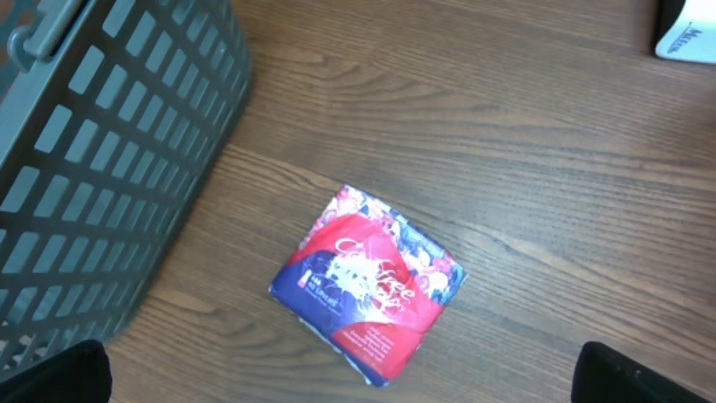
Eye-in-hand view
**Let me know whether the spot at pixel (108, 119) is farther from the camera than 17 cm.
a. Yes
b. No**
a

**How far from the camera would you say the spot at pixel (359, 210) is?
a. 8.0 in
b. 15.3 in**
b

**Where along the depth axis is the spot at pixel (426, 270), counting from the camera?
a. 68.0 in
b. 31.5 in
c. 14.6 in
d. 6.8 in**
c

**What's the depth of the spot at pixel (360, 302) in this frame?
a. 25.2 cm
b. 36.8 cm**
b

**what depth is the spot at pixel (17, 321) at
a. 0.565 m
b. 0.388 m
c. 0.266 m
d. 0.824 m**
c

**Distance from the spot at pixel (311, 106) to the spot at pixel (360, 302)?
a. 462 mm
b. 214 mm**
b

